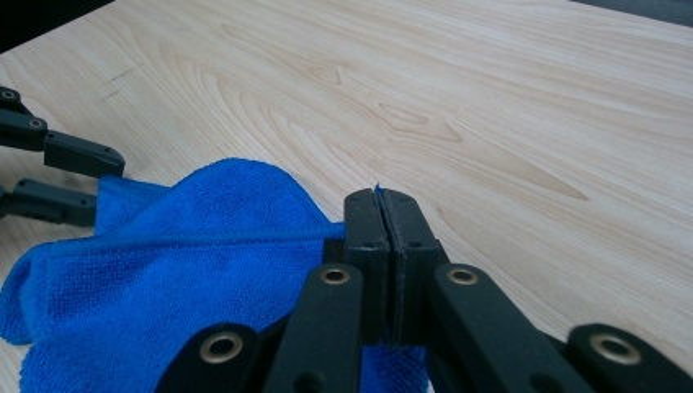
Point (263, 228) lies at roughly 18.2 cm from the camera.
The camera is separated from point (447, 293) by 6.6 cm.
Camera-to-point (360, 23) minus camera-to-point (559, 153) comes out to 10.6 cm.
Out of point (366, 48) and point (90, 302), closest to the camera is point (90, 302).
